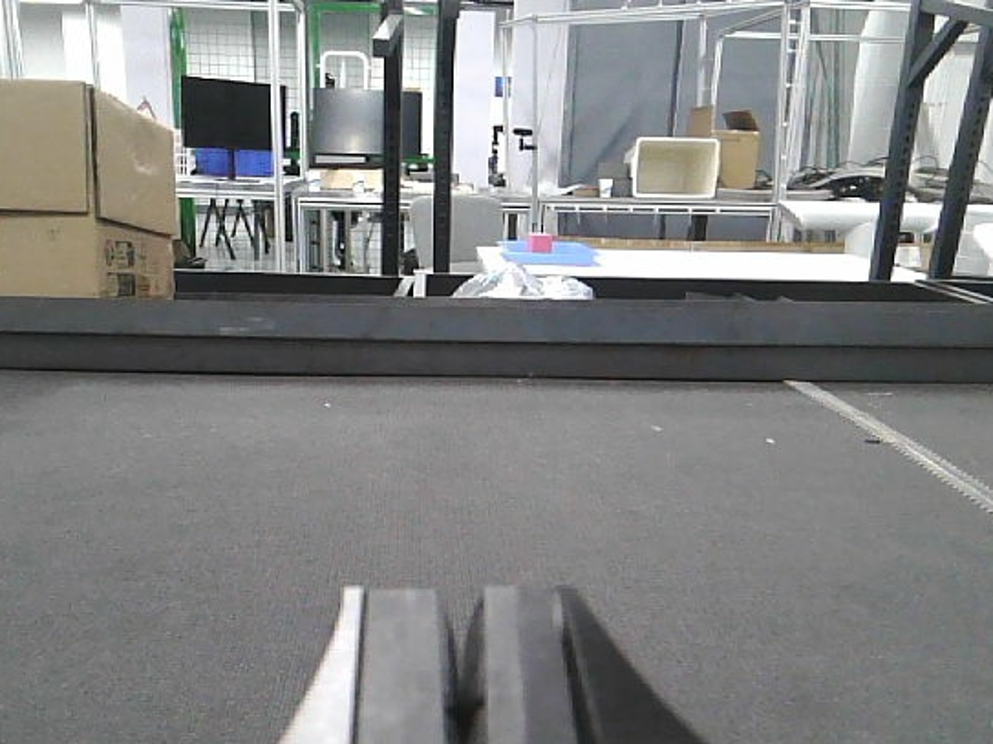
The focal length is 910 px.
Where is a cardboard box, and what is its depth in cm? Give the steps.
Position in the image: (42, 181)
Edge pixels: (21, 293), (27, 81)
Apparent span = sqrt((27 - 21)^2 + (293 - 81)^2) = 212 px
Actual span: about 20.9 cm
Distance from the camera = focal length * actual span / apparent span = 910 * 20.9 / 212 = 89.7 cm
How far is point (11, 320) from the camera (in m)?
0.923
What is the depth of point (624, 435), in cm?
77.9
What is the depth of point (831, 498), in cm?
65.2
